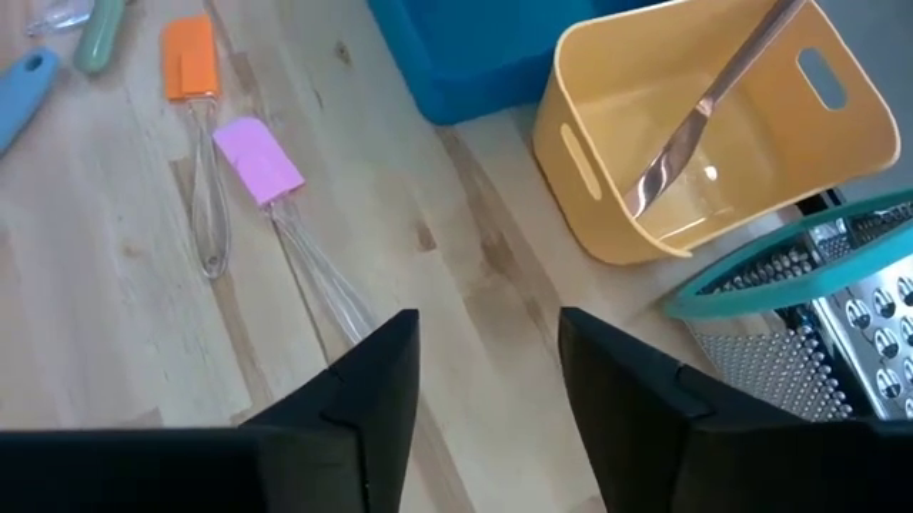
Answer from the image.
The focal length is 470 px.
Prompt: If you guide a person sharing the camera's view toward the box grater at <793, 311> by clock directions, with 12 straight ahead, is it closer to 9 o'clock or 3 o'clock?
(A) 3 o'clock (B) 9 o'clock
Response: (A) 3 o'clock

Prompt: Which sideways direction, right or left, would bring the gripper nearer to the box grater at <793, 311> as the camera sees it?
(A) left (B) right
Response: (B) right

